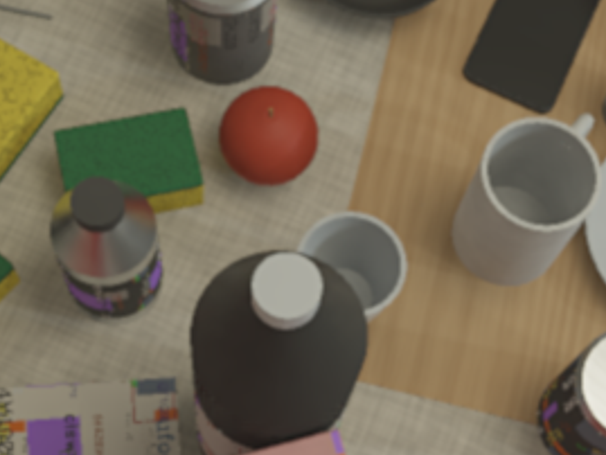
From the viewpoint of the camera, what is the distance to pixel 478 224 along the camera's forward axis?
0.843m

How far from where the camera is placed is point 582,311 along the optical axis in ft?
2.954

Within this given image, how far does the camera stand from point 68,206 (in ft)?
2.561

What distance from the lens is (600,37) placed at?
3.208 feet
